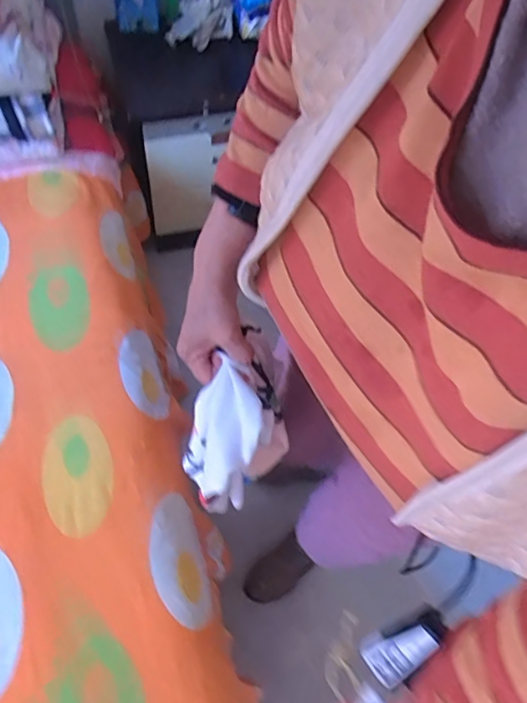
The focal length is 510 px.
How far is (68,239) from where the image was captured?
3.571 feet

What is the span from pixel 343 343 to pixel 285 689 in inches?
42.09

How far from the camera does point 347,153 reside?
10.36 inches

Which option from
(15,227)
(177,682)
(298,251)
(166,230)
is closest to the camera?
(298,251)

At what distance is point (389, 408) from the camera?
0.979 feet

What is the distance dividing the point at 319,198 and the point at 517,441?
0.157 meters

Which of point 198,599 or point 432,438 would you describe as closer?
point 432,438

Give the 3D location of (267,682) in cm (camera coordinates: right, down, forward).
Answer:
(0.8, 71.1, 109.4)

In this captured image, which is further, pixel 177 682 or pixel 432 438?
pixel 177 682

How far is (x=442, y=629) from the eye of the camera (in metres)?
0.409

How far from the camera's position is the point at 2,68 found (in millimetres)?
1031

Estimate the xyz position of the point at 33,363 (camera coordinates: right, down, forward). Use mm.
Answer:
(-429, 23, 946)

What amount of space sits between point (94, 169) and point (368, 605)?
124.8 cm

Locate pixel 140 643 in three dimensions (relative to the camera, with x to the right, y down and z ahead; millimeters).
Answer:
(-182, 431, 748)

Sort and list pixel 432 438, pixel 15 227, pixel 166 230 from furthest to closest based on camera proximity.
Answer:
pixel 166 230
pixel 15 227
pixel 432 438

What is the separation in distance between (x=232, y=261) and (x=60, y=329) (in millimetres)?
612

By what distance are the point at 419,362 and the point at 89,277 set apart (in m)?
0.932

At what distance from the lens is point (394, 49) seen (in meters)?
0.210

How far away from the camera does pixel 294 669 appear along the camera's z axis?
3.659ft

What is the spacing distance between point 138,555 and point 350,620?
0.606 meters

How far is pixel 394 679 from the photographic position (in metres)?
0.412

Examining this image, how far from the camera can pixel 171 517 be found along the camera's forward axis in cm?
81.3

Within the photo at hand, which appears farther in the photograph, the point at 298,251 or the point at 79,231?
the point at 79,231
